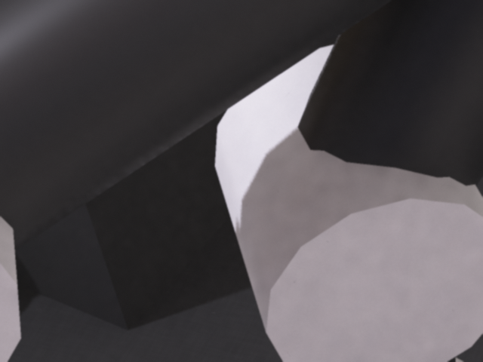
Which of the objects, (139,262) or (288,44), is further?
(139,262)

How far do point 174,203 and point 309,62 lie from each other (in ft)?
0.838

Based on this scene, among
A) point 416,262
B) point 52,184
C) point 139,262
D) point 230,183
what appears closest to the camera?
point 52,184

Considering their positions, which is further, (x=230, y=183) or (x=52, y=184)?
(x=230, y=183)

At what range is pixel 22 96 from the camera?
0.352 m

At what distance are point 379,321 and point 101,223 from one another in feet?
0.851

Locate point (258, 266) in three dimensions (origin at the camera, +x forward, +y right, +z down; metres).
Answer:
(0.459, 0.007, 0.034)

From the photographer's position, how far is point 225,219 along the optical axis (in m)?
0.794

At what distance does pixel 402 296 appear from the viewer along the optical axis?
1.499 ft

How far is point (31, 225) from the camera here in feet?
1.230

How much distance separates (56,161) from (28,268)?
41.0 cm

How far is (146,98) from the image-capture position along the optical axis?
359 millimetres

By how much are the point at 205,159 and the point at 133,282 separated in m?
0.093

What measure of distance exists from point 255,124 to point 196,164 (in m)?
0.259

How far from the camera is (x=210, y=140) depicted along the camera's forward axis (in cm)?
75.5

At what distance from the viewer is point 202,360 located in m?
0.703

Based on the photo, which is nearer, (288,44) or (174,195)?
(288,44)

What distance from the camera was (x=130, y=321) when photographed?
732 mm

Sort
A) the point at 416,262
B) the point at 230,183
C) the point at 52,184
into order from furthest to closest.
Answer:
the point at 230,183 > the point at 416,262 > the point at 52,184

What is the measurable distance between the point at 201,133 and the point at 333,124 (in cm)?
30.0

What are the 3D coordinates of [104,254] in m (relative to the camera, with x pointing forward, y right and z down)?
(0.692, -0.081, 0.043)

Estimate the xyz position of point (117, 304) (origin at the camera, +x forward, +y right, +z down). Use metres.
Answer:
(0.719, -0.076, 0.076)

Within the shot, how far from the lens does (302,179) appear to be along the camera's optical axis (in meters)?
0.452
